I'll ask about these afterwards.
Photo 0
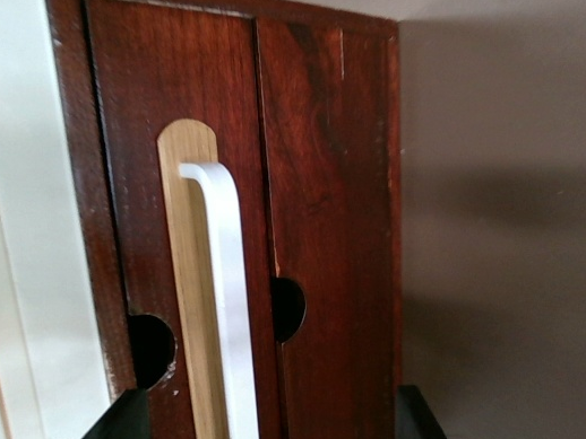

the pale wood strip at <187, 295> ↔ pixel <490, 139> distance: 0.189 m
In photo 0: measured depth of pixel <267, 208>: 0.242 m
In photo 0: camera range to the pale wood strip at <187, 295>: 0.220 m
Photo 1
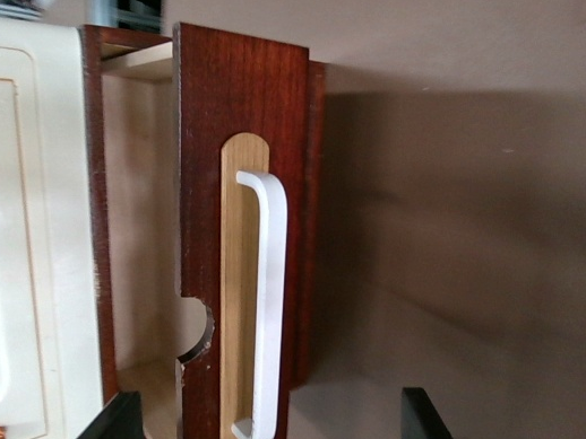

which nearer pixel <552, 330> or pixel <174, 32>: pixel <174, 32>
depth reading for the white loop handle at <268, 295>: 0.234 m
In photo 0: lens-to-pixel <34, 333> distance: 0.185 m
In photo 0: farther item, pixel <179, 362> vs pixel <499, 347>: pixel <499, 347>
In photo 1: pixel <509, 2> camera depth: 0.259 m
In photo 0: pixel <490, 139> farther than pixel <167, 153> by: 0.045 m
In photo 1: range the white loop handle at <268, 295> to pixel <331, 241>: 0.195 m
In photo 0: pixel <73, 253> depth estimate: 0.190 m
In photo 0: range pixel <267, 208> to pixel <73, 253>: 0.098 m
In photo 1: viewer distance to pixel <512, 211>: 0.269 m
